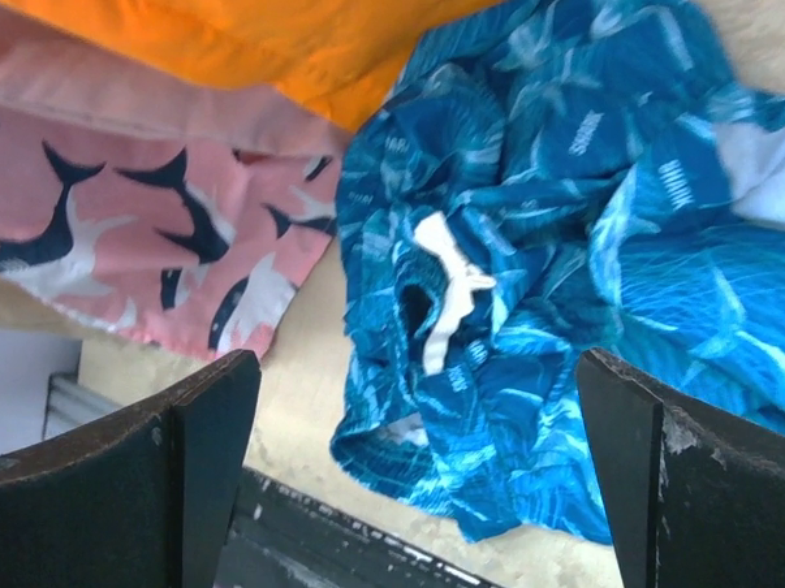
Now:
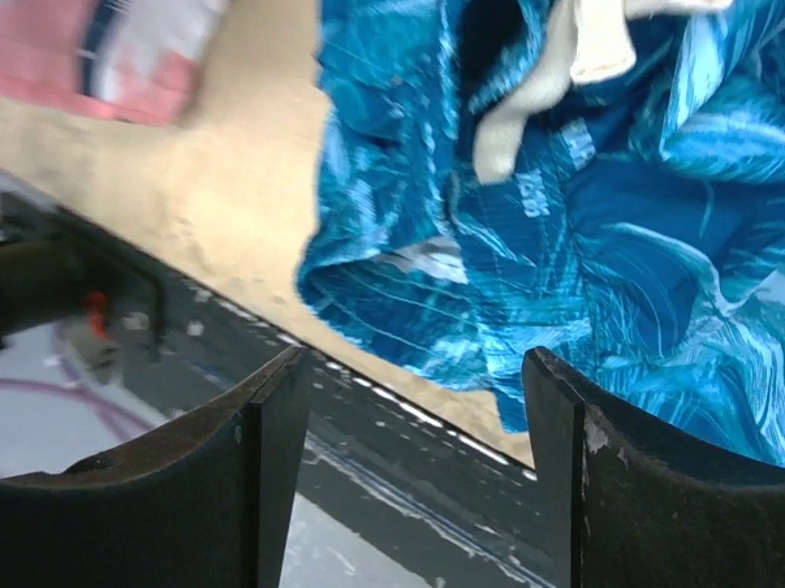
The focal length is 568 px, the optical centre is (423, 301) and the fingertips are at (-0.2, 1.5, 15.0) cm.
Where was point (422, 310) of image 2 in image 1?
[409, 464]
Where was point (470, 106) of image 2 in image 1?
[415, 334]
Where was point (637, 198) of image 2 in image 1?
[511, 375]
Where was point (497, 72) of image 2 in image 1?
[426, 318]
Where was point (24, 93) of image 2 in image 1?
[180, 349]
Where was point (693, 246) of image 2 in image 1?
[536, 394]
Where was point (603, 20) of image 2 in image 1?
[461, 292]
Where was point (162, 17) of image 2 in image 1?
[258, 304]
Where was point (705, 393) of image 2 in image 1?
[568, 486]
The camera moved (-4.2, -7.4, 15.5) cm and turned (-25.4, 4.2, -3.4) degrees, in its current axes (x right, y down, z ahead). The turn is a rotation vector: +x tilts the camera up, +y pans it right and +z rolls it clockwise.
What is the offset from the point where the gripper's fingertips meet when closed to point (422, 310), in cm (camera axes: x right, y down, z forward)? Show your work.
Match in image 1: (409, 464)
Lens distortion: small
Corrected for the turn = (409, 464) rotated by (25.4, -4.2, 3.4) degrees = (365, 205)
Disparity in y = 205 - 310 = -105 px
Pixels from centre = 205 - 301 = -96 px
Depth = (focal length * move down - pixels from centre * move ahead) / disparity = (568 * (-7.4) - (-96) * 15.5) / (-105) = (-4203.2 - (-1488)) / (-105) = -2715.2 / (-105) = 25.9 cm
Right of the camera = (x - centre x) * depth / focal length = (422 - 423) * 25.9 / 568 = 0.0 cm
Down from the camera = (y - centre y) * depth / focal length = (310 - 301) * 25.9 / 568 = 0.4 cm
From the fingertips = (right, down, depth) - fingertips = (0.0, 0.4, 25.9) - (-0.2, 1.5, 15.0) = (0.2, -1.1, 10.9) cm
Would closing now pinch that exact spot? no
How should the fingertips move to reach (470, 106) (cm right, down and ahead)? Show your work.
Match in image 1: (415, 334)
Lens distortion: small
Corrected for the turn = (415, 334) rotated by (25.4, -4.2, 3.4) degrees = (376, 68)
Disparity in x = 376 - 470 = -94 px
Pixels from centre = 376 - 423 = -47 px
Depth = (focal length * move right - pixels from centre * move ahead) / disparity = (568 * (-4.2) - (-47) * 15.5) / (-94) = (-2385.6 - (-728.5)) / (-94) = -1657.1 / (-94) = 17.6 cm
Right of the camera = (x - centre x) * depth / focal length = (470 - 423) * 17.6 / 568 = 1.5 cm
Down from the camera = (y - centre y) * depth / focal length = (106 - 301) * 17.6 / 568 = -6.0 cm
From the fingertips = (right, down, depth) - fingertips = (1.5, -6.0, 17.6) - (-0.2, 1.5, 15.0) = (1.7, -7.5, 2.6) cm
Would closing now pinch that exact spot? no
